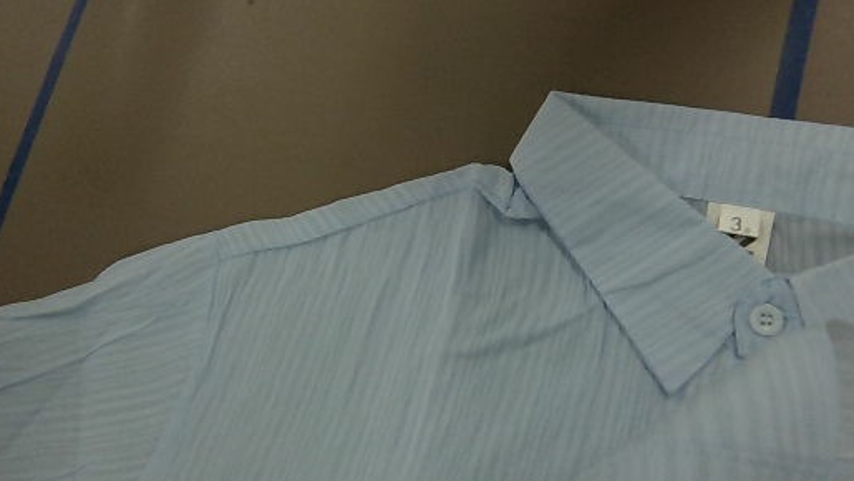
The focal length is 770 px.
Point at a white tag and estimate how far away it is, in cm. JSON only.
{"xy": [750, 226], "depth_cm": 30.7}
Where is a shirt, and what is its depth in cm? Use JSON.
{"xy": [524, 375], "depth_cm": 32.0}
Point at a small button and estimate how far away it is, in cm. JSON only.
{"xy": [768, 319], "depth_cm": 29.5}
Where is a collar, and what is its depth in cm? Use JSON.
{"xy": [606, 168], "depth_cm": 32.8}
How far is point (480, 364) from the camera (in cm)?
32.6
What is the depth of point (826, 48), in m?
0.320
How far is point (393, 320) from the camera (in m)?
0.344
